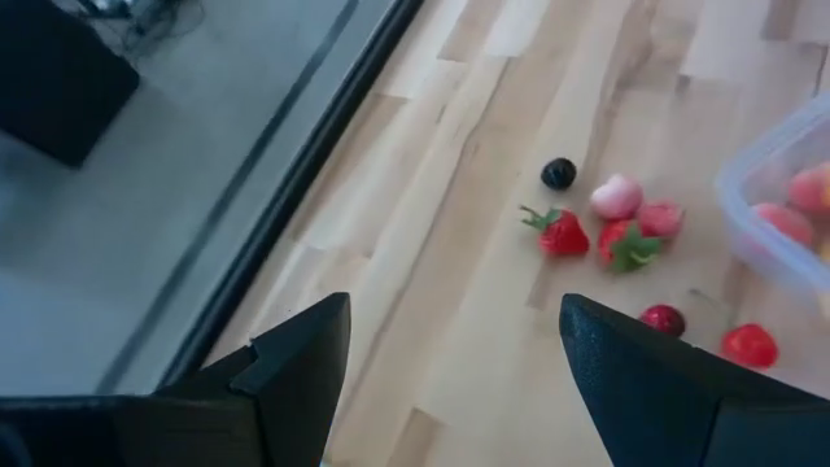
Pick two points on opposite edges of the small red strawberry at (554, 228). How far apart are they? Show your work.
Physical span: about 3.0 cm
Endpoints: (553, 253), (556, 209)
Apparent span = sqrt((556 - 553)^2 + (253 - 209)^2) = 44 px
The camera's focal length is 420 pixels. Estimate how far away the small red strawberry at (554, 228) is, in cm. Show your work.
Distance from the camera = focal length * physical span / apparent span = 420 * 3.0 / 44 = 28.6 cm
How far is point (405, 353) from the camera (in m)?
0.308
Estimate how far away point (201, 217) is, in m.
1.803
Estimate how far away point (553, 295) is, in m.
0.292
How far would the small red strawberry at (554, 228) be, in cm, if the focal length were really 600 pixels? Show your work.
Distance from the camera = focal length * physical span / apparent span = 600 * 3.0 / 44 = 40.9 cm
